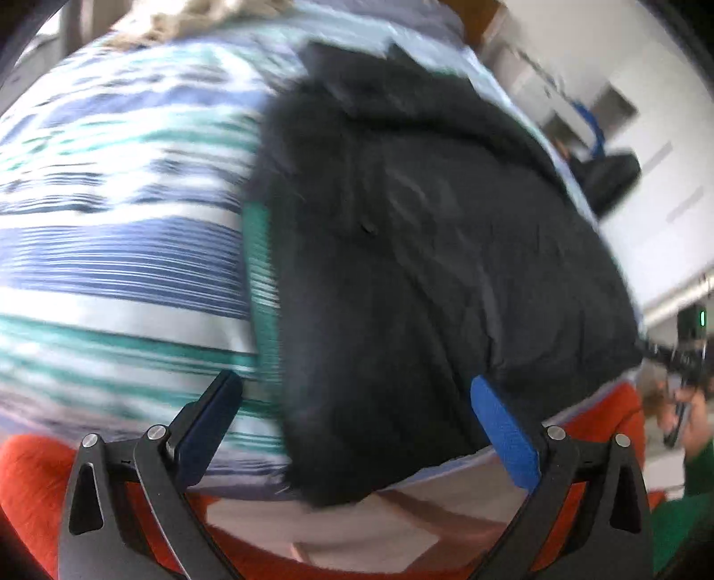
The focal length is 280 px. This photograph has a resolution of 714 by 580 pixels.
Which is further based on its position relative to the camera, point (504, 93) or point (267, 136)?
point (504, 93)

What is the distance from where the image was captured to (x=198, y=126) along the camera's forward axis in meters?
0.150

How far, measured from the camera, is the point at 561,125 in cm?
135.6

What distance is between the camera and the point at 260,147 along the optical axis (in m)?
0.157

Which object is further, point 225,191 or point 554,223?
point 554,223

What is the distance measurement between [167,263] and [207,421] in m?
0.078

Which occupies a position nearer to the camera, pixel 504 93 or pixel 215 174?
pixel 215 174

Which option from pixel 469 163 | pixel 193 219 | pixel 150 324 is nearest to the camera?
pixel 150 324

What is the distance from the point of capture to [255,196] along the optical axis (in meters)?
0.142

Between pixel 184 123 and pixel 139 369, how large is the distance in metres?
0.177

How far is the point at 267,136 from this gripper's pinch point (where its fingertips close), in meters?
0.162

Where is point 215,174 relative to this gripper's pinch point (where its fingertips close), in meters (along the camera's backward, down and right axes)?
(-0.007, -0.108, -0.083)

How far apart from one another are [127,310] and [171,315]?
0.023 metres

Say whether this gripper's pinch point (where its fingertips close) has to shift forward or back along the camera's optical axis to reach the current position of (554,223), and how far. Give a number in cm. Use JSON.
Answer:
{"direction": "forward", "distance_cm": 7.8}

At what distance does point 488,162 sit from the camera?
0.213 metres

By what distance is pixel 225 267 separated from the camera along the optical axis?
12.0 cm

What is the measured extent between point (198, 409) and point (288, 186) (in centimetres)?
12.7

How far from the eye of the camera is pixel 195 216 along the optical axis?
4.83 inches

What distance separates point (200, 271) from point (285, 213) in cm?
5.6

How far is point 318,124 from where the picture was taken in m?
0.175

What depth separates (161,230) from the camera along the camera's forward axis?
4.46 inches

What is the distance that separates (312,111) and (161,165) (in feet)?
0.394

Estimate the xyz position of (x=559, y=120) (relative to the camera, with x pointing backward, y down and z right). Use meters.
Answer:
(-1.321, -1.334, 1.537)

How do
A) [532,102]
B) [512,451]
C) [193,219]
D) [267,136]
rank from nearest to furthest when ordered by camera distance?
[512,451] → [193,219] → [267,136] → [532,102]

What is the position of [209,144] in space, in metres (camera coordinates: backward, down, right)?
(-0.146, -0.103, -0.098)

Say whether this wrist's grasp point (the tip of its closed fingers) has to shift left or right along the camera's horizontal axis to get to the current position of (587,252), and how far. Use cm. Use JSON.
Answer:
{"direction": "right", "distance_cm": 24.4}

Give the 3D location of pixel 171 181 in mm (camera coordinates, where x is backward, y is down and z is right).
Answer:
(-126, -69, -109)
